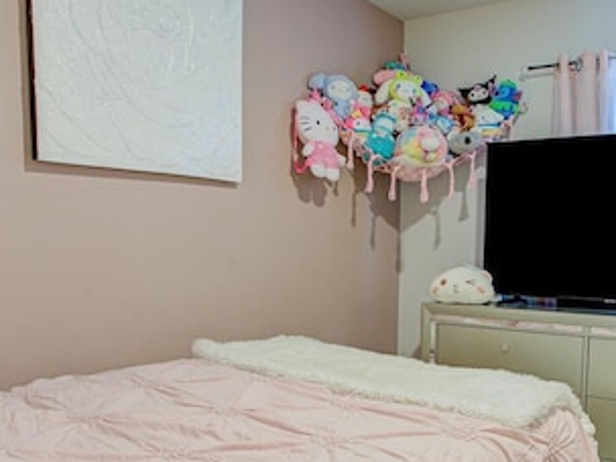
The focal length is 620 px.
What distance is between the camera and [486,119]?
304 centimetres

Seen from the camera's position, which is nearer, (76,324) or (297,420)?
(297,420)

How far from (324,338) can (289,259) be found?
454mm

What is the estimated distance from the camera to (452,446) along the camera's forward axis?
53.2 inches

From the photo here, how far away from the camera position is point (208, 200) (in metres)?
2.67

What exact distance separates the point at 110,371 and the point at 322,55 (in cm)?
174

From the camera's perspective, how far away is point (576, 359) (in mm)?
2310

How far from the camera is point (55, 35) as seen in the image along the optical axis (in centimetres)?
221

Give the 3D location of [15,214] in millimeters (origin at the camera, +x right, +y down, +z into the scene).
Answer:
(-874, -33, 2164)

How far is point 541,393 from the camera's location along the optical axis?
1.66 meters

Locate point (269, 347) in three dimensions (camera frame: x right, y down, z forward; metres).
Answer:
(-0.14, 0.45, 2.43)

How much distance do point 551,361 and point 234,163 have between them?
1546 millimetres

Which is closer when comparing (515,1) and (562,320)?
(562,320)

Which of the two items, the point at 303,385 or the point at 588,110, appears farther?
the point at 588,110

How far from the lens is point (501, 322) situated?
8.36ft

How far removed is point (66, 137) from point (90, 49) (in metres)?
0.30

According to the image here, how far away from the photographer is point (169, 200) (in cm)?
255

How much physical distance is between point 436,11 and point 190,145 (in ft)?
5.50

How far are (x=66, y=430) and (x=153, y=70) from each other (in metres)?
1.36

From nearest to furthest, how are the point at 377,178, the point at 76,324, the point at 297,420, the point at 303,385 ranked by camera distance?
the point at 297,420, the point at 303,385, the point at 76,324, the point at 377,178

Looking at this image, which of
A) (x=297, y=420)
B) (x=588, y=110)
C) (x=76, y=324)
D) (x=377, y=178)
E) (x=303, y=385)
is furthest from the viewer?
(x=377, y=178)

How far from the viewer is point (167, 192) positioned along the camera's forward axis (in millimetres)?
2547

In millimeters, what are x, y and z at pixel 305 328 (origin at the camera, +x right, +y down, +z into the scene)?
(2, 481, 3046)
